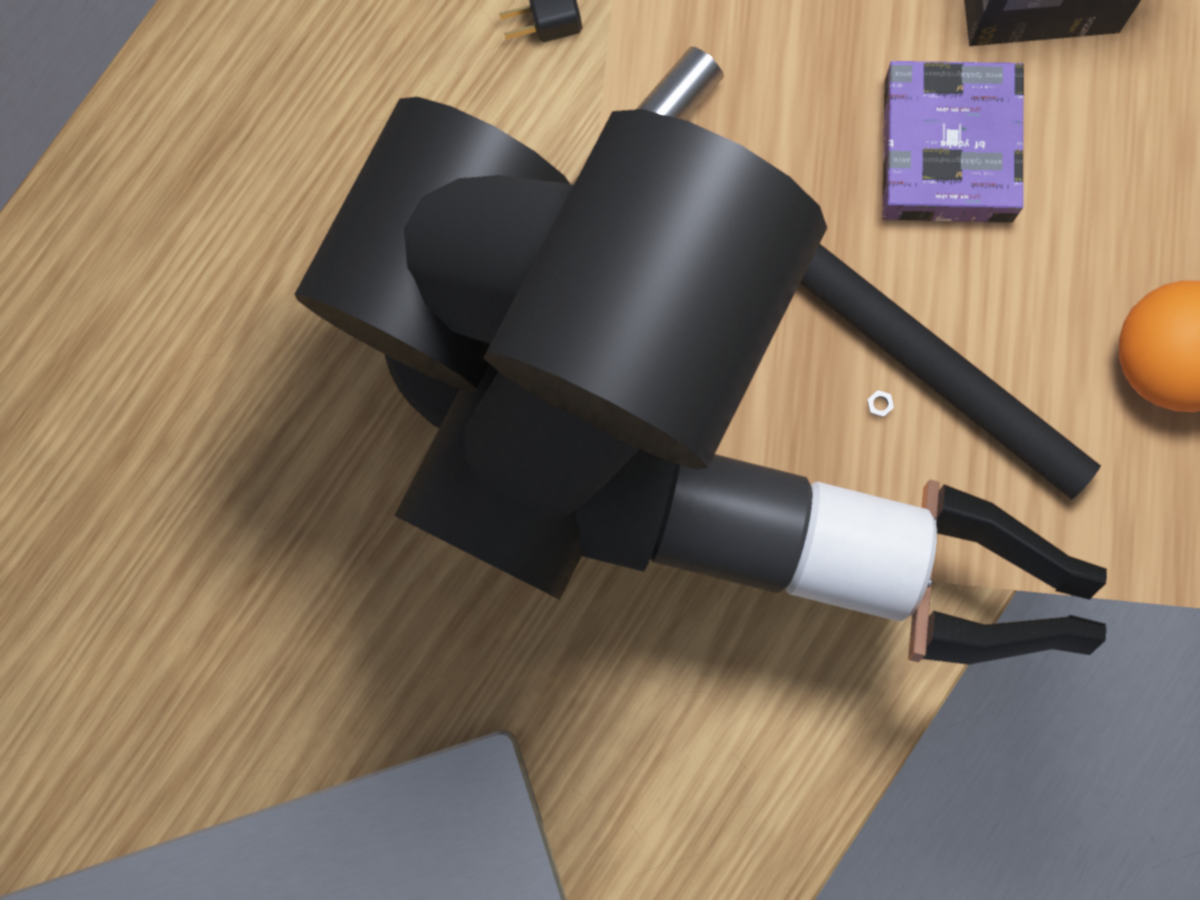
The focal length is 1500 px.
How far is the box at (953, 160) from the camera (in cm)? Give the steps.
Actual span ≈ 8.9 cm
Edge pixels: (952, 220), (955, 62)
Apparent span = √((955 − 952)² + (220 − 62)²) = 158 px
Depth = focal length × actual span ÷ apparent span = 1500 × 8.9 ÷ 158 = 84.5 cm
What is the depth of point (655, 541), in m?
0.710
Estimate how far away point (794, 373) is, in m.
0.857
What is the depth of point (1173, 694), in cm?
157.9
